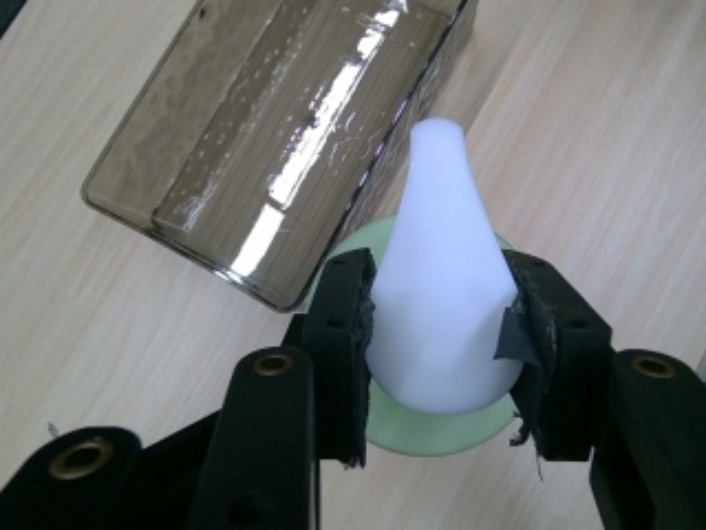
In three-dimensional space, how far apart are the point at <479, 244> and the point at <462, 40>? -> 29.8 centimetres
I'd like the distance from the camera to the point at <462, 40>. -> 34.1 centimetres
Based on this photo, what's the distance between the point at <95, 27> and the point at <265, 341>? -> 29.5 centimetres
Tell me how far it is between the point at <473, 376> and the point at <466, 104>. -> 31.2 centimetres
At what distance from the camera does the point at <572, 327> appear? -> 7.3 centimetres
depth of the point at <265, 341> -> 35.9 centimetres
